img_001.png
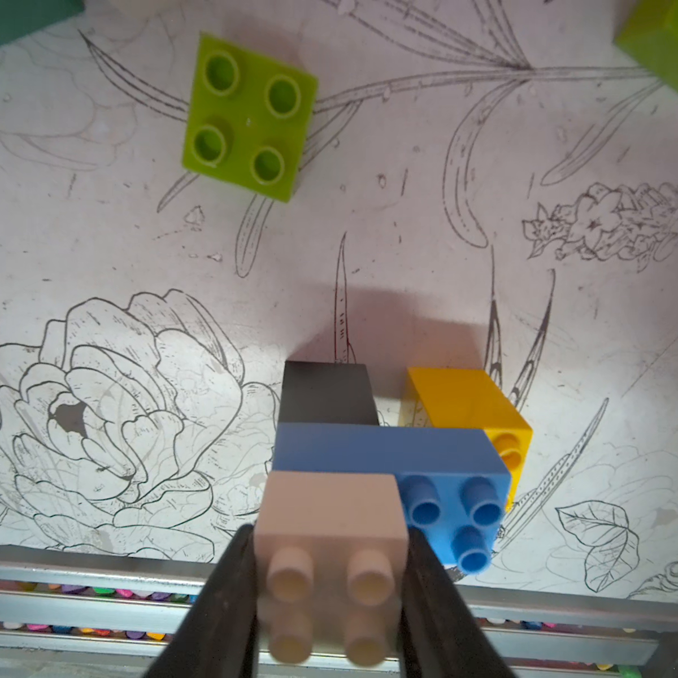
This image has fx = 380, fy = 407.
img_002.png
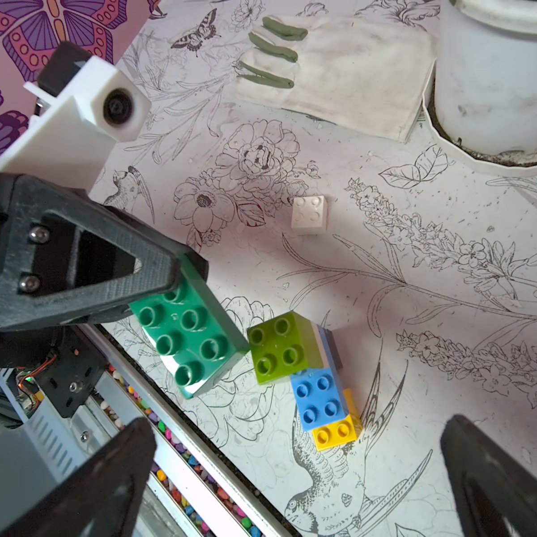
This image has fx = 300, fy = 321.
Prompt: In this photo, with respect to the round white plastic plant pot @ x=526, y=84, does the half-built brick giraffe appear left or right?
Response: left

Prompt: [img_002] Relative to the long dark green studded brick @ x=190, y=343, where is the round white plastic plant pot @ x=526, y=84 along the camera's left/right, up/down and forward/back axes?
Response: right by 20.1 cm, up by 14.5 cm and forward by 6.4 cm

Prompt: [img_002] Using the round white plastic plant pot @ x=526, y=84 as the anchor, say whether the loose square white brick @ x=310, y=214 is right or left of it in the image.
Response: left

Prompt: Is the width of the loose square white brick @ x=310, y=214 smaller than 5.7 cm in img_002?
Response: yes

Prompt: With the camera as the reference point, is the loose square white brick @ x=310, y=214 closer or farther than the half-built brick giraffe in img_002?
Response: farther

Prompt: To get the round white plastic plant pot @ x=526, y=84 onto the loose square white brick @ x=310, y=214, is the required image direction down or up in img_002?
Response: down

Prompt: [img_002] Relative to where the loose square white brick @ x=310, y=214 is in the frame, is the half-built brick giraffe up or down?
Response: down

